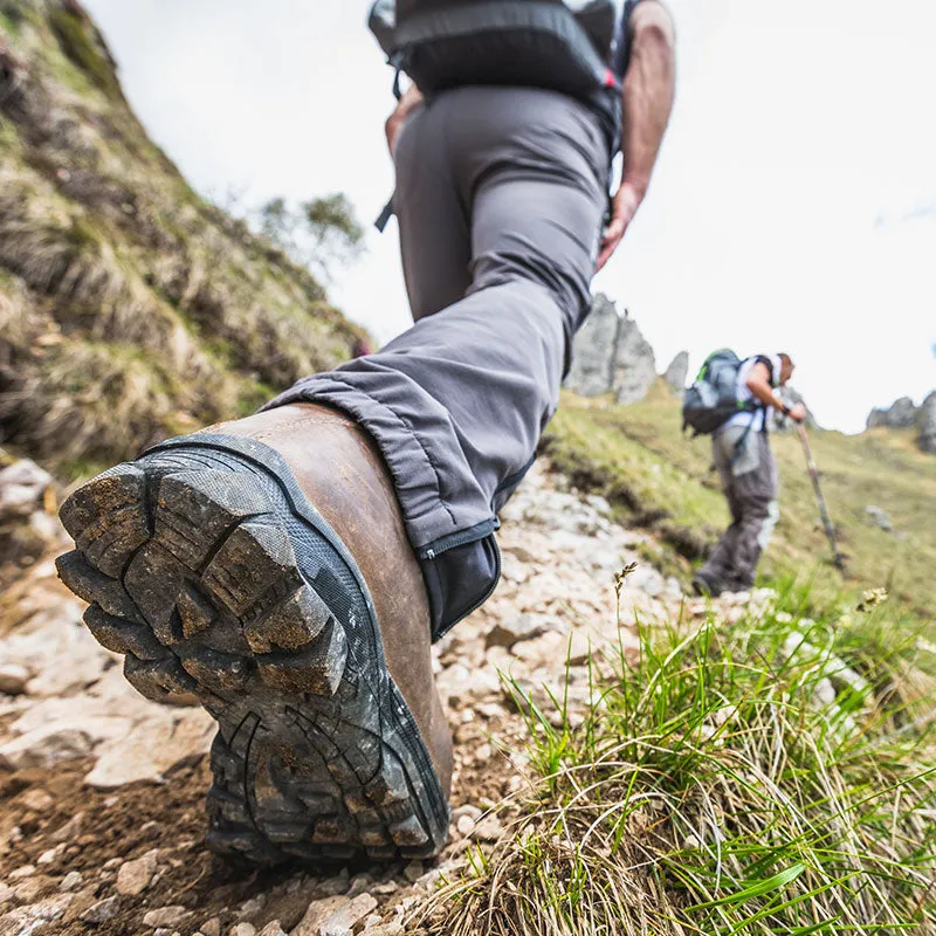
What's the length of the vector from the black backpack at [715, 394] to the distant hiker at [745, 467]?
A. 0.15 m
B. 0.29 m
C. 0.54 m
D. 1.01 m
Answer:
C
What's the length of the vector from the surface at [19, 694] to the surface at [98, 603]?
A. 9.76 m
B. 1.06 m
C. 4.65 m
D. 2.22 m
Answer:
B
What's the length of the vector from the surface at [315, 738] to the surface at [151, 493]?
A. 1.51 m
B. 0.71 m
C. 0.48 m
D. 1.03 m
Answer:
C
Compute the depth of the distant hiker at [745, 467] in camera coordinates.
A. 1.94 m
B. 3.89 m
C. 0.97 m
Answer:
B
